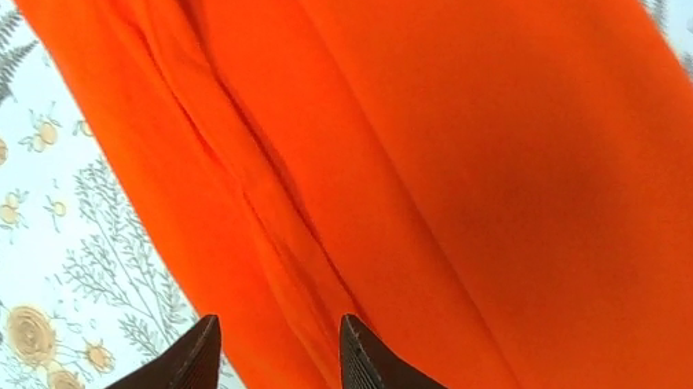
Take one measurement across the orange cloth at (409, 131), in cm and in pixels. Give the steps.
True size ≈ 22.8 cm
Endpoints: (171, 269), (634, 1)
Size in the image = √((634 − 171)² + (269 − 1)²) = 535 px
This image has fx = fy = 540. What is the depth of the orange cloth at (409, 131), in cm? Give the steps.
Depth = focal length × true size / size in the image = 540 × 22.8 / 535 = 23.0 cm
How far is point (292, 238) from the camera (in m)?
0.255
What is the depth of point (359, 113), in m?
0.233
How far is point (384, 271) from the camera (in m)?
0.241
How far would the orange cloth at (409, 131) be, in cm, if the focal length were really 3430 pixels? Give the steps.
Depth = focal length × true size / size in the image = 3430 × 22.8 / 535 = 146.2 cm
